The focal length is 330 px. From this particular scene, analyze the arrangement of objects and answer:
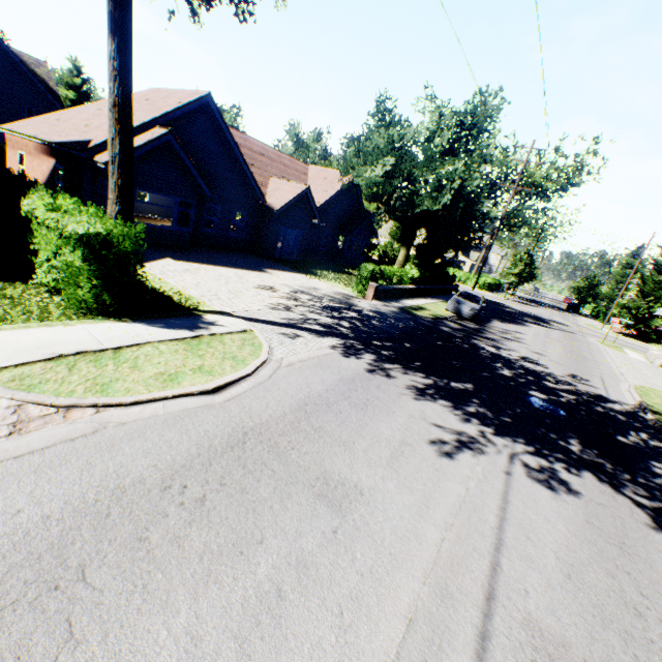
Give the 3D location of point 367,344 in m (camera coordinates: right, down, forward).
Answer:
(1.23, 0.47, 11.08)

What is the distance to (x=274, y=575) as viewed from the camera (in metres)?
3.39

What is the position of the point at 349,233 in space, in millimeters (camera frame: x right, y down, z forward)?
(1671, -9025, 30562)

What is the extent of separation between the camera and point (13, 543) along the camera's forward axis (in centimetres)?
304

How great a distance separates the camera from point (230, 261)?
60.4 ft

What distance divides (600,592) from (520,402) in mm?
6158

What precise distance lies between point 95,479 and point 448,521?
15.1 ft

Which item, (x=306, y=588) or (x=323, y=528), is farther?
(x=323, y=528)

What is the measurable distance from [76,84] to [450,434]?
7331 cm

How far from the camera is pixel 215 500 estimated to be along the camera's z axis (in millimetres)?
4023

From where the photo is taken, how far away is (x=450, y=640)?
327 centimetres

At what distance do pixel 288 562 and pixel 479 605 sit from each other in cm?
220

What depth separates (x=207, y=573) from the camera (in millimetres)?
3238

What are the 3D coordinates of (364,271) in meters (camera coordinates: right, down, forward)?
(1.82, -3.23, 17.97)

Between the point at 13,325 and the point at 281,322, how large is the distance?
20.7ft

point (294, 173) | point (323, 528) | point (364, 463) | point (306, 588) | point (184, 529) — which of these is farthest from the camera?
point (294, 173)

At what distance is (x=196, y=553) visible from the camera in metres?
3.38

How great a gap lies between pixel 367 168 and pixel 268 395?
65.2ft

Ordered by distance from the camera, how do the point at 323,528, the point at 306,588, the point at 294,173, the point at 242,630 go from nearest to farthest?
the point at 242,630 → the point at 306,588 → the point at 323,528 → the point at 294,173

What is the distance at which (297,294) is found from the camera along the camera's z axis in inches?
603

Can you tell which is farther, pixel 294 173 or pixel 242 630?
pixel 294 173

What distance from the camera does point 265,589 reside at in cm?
325

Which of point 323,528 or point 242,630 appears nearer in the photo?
point 242,630
